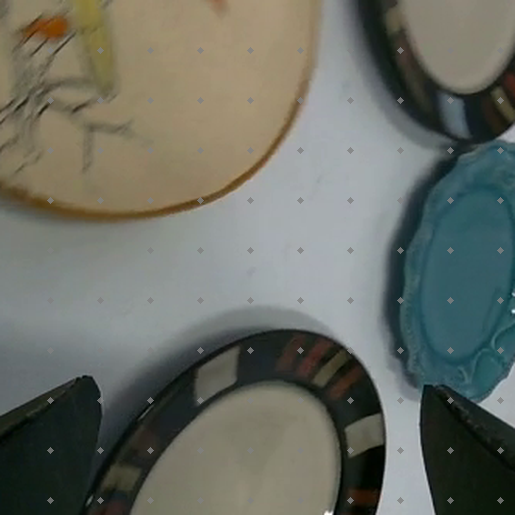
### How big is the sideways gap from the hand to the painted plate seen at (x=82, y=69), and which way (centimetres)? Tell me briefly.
7.3 centimeters to the left, roughly.

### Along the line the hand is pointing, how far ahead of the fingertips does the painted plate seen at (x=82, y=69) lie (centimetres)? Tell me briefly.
About 14.2 centimeters, forward only.

